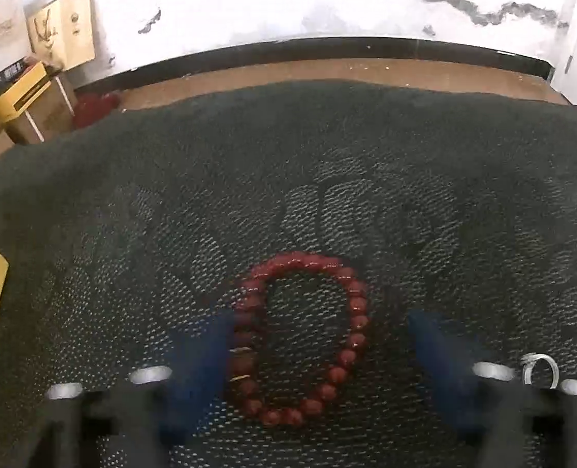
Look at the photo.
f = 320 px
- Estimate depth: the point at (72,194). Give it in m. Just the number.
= 0.188
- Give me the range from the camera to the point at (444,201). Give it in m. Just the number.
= 0.152
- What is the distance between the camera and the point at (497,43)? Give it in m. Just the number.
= 1.067
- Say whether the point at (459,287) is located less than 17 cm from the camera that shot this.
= Yes
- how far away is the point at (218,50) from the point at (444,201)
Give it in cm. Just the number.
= 136.4
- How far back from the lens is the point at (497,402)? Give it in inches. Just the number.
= 2.3
